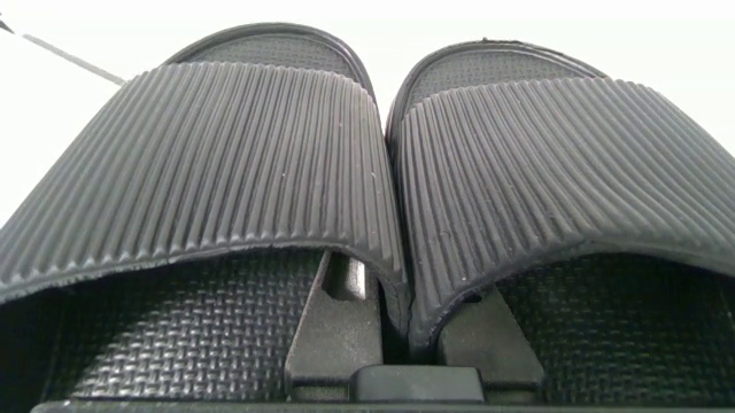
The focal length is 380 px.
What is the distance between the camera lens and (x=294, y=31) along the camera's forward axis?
0.492ft

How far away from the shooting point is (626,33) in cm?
36.4

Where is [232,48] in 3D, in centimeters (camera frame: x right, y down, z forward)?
(-5.0, -5.8, 14.2)

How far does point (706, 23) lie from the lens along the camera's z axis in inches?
14.59

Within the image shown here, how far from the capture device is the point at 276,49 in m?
0.144

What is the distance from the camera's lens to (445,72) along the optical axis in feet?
0.478

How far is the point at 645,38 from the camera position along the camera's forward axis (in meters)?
0.360

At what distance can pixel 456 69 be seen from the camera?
0.147 metres

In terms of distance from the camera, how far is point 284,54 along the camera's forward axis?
5.64 inches

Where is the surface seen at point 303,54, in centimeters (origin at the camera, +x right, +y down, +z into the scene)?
(-2.4, -5.7, 14.5)

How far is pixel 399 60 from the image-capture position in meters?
0.343

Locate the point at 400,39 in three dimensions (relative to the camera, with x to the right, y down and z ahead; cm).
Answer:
(3.2, -15.5, 35.6)
